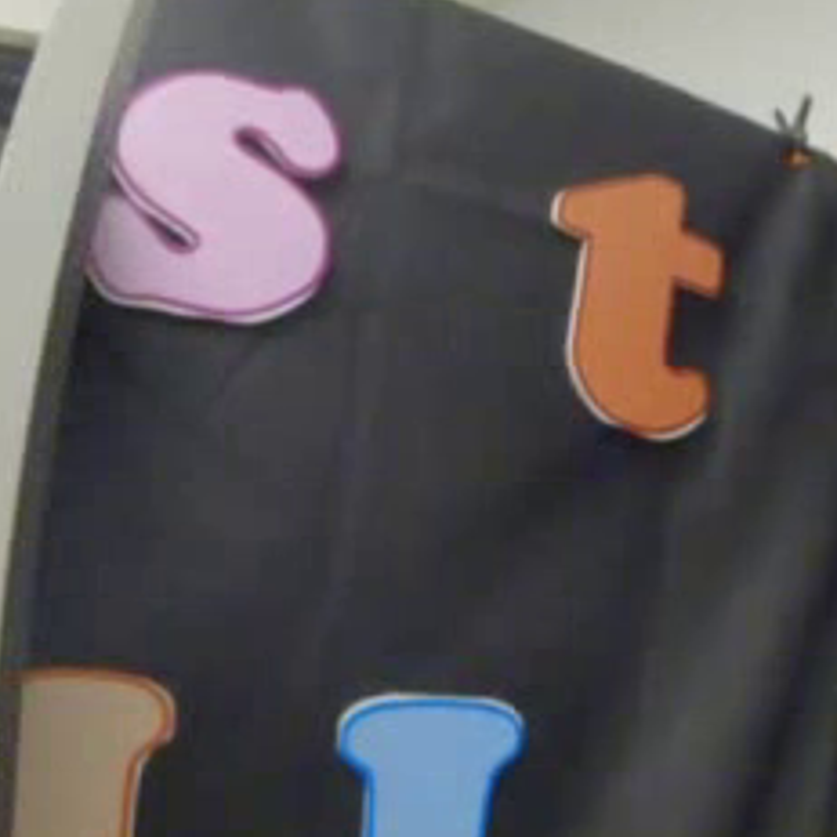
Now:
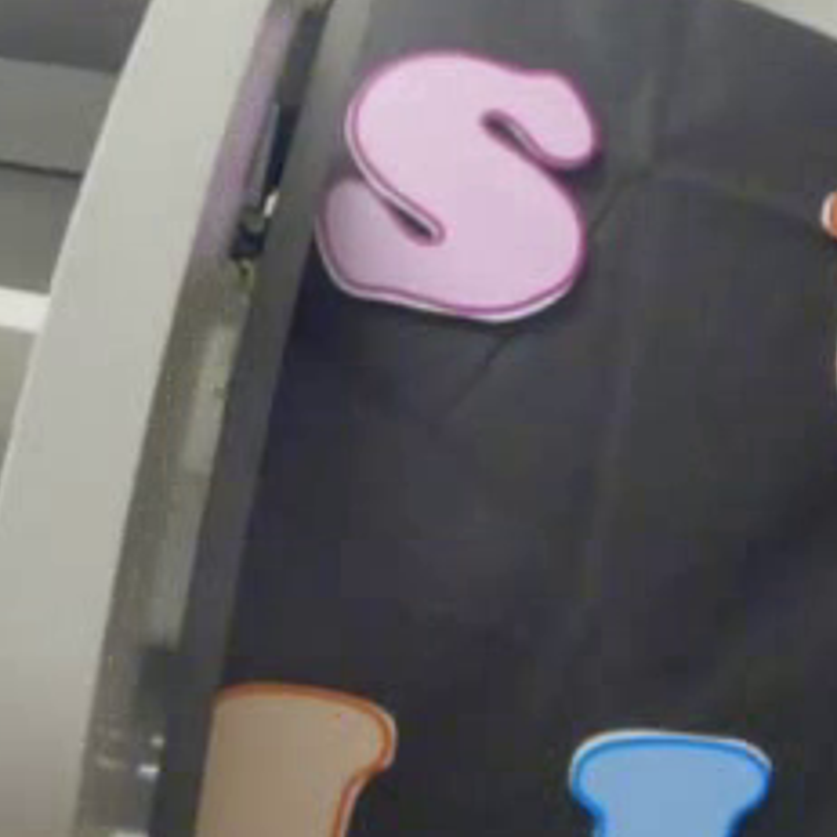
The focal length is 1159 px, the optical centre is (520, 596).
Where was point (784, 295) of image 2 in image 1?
[517, 287]
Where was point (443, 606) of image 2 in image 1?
[211, 588]
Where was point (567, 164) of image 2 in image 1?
[313, 173]
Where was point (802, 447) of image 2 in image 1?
[537, 427]
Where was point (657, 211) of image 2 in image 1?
[398, 214]
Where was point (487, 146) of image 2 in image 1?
[239, 159]
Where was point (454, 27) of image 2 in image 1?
[208, 48]
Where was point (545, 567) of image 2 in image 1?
[301, 547]
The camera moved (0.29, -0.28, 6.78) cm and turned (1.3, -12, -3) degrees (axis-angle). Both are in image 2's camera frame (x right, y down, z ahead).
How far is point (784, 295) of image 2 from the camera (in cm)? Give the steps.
Same point in image 1: (517, 287)
Lens distortion: too large to triangulate
Depth ≈ 83.7 cm
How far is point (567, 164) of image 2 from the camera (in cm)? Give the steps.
Same point in image 1: (313, 173)
Lens distortion: too large to triangulate
Depth ≈ 77.9 cm
